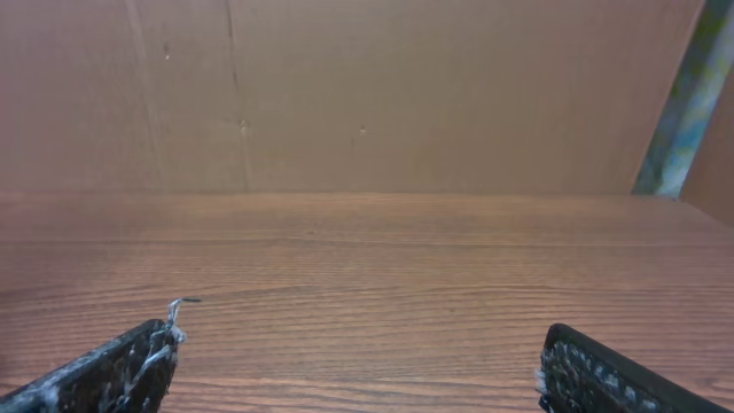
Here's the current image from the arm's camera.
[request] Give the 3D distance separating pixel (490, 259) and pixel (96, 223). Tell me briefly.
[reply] It comes to 54.6 cm.
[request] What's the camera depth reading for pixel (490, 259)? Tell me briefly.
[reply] I'd estimate 44.8 cm.
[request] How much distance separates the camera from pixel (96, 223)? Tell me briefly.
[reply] Close to 53.3 cm.
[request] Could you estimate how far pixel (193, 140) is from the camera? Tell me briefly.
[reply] Close to 60.0 cm.
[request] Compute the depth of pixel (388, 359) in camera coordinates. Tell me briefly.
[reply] That's 31.5 cm.
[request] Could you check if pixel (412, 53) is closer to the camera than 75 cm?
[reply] Yes.
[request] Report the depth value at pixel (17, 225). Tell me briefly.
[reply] Somewhere near 52.6 cm.
